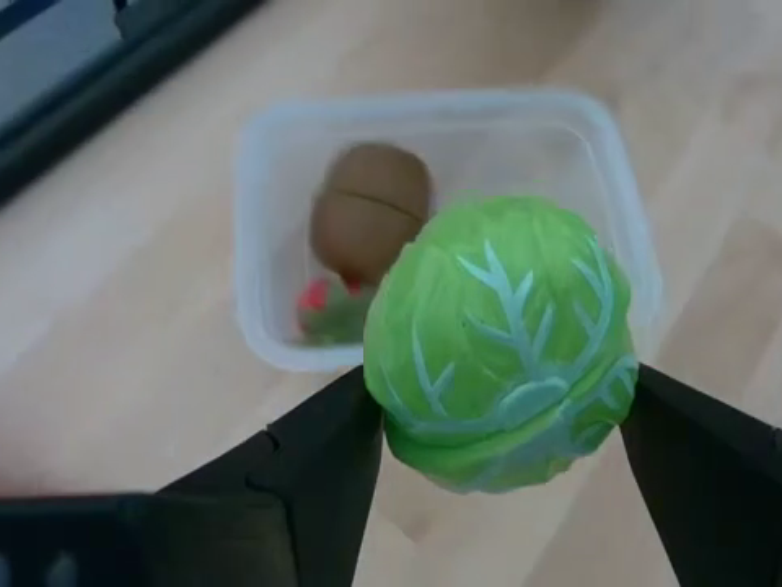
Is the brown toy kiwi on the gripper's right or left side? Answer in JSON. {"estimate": "left"}
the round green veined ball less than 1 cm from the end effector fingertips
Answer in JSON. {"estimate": false}
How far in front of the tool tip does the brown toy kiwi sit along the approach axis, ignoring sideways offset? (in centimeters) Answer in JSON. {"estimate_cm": 13.1}
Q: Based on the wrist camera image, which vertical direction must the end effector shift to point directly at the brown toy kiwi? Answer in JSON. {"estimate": "up"}
